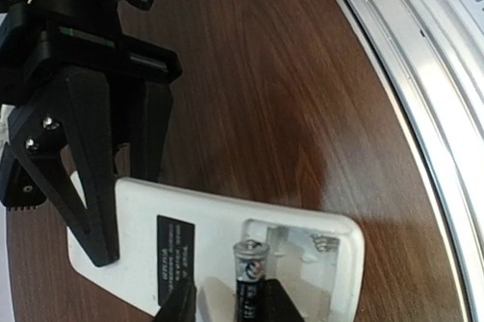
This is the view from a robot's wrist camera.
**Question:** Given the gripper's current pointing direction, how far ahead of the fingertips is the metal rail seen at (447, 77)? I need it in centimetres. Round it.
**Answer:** 14 cm

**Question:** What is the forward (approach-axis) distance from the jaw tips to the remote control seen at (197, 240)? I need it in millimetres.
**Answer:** 12 mm

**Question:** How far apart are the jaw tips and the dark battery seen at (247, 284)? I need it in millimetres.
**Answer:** 16 mm

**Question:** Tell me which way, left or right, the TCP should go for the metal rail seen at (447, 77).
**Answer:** right

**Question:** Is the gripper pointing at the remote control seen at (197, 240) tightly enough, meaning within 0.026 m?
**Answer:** yes

